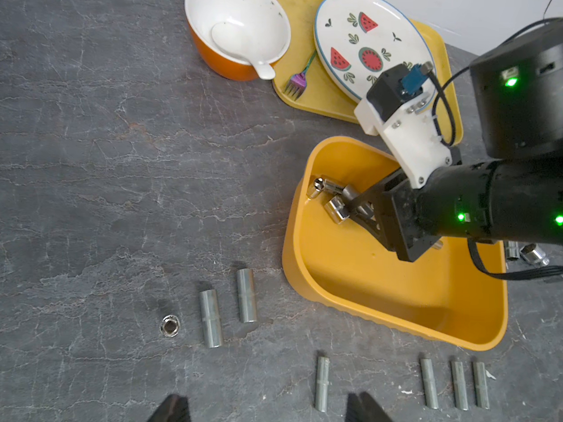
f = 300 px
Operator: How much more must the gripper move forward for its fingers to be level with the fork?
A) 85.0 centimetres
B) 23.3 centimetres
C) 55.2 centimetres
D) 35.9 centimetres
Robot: D) 35.9 centimetres
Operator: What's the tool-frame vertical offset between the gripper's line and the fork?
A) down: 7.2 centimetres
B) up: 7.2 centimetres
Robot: B) up: 7.2 centimetres
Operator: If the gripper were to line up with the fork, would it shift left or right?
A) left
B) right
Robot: B) right
